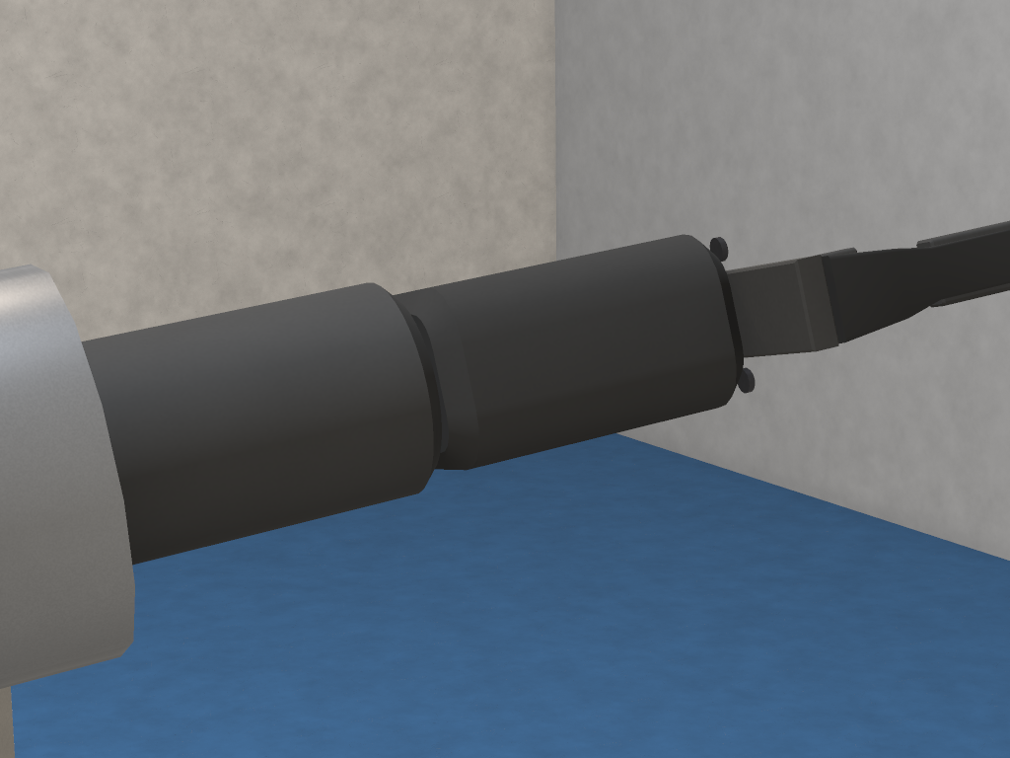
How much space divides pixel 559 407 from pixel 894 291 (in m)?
0.07

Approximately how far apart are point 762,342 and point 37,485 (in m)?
0.14

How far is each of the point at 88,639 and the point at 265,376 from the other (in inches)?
2.19

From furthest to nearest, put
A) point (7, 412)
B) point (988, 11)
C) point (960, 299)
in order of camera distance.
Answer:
point (988, 11)
point (960, 299)
point (7, 412)

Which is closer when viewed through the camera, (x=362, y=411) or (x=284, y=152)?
(x=362, y=411)

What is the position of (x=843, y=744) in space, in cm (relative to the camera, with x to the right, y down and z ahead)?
(46.0, 49.6, 279.6)

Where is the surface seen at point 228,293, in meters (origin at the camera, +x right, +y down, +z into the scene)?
(-0.601, -0.185, 4.480)

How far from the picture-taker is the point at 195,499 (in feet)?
1.20

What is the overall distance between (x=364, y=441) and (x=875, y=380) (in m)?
3.64

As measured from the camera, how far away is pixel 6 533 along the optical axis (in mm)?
335

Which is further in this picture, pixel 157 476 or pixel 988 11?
pixel 988 11

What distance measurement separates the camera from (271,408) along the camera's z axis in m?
0.37

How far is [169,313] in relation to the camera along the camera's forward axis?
441.8cm

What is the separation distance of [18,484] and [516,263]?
451.4 centimetres

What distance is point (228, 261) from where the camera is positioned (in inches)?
175.93

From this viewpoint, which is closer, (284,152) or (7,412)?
(7,412)

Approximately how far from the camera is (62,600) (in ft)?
1.13

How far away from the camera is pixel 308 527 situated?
3.95m

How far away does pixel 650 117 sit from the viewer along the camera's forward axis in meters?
4.50

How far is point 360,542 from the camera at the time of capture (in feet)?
12.60

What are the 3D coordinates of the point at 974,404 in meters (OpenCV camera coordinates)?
(0.845, 0.045, 3.707)

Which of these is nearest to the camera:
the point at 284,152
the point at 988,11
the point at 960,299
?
the point at 960,299
